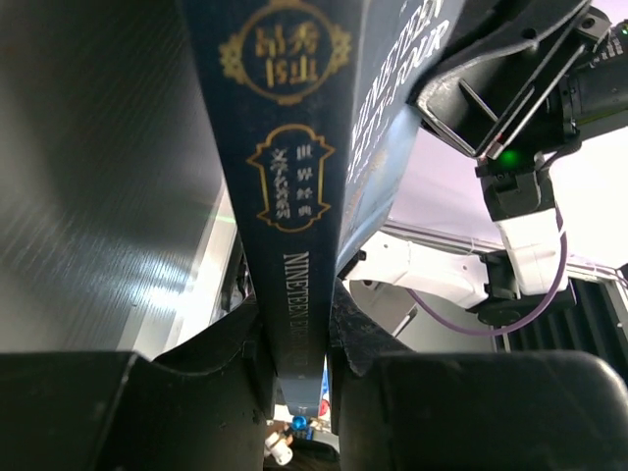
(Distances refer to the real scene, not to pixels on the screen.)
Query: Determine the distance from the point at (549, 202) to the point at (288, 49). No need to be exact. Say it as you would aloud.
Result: thirty-eight centimetres
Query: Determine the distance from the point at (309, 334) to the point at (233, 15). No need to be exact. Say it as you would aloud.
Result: seven centimetres
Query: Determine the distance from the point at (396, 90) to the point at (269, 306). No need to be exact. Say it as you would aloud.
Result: ten centimetres
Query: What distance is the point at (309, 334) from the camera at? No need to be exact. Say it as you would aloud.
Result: ten centimetres
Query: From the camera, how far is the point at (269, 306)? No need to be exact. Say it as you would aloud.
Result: nine centimetres
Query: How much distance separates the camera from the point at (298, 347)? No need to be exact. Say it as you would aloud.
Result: ten centimetres
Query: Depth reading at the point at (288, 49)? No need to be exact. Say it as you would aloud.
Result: four centimetres
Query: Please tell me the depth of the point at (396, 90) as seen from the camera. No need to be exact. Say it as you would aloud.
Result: fourteen centimetres
